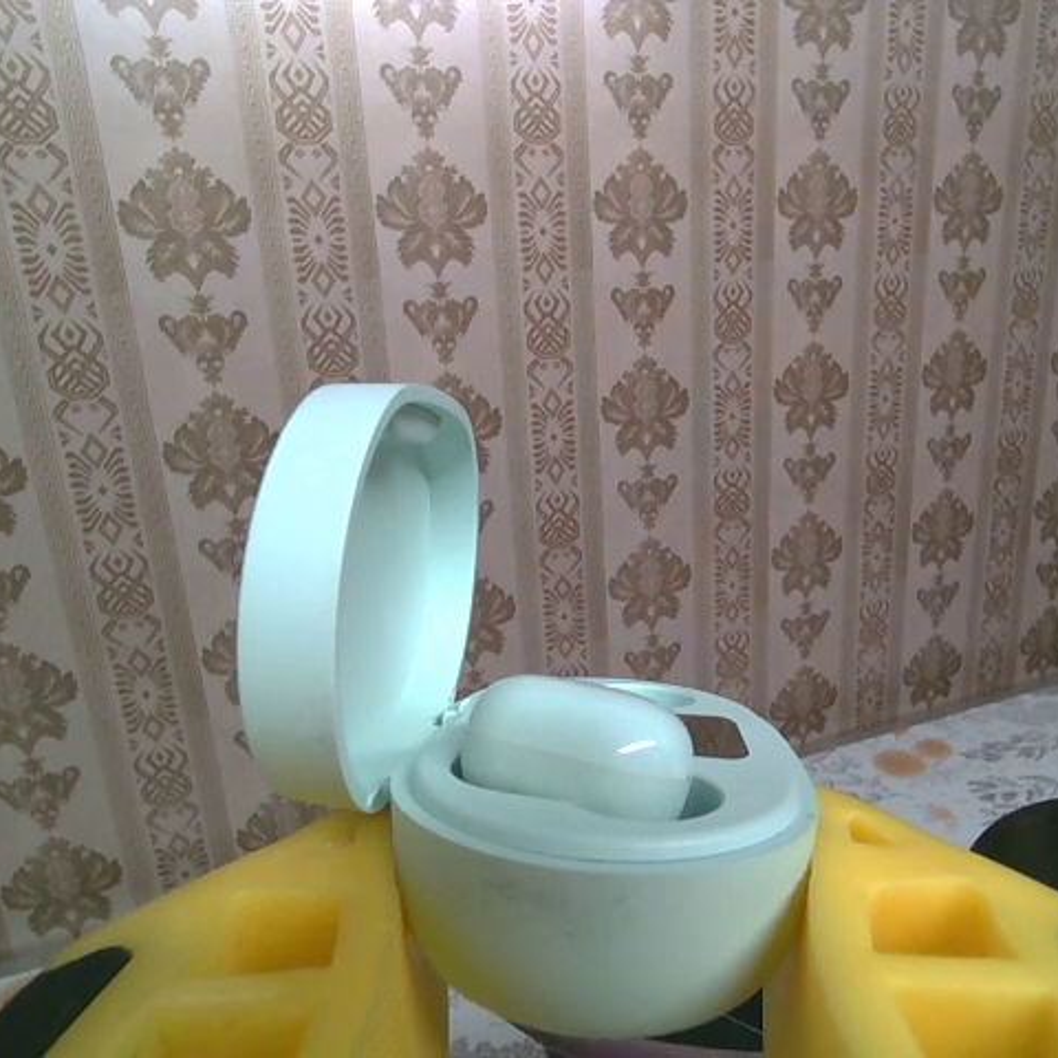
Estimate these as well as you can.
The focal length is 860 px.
Q: Tap the seated earbud at (594, 748) on its side nearest the lid at (389, 585). Does it scoot left or right as the camera sees it?
A: right
Q: Rotate this image 180 degrees: would the seated earbud at (594, 748) then appear lower than the lid at (389, 585)?
A: no
Q: If your gaze crosses the photo side to side and lands on the lid at (389, 585) earlier than the seated earbud at (594, 748), which edge is it heading toward, left or right?
A: right
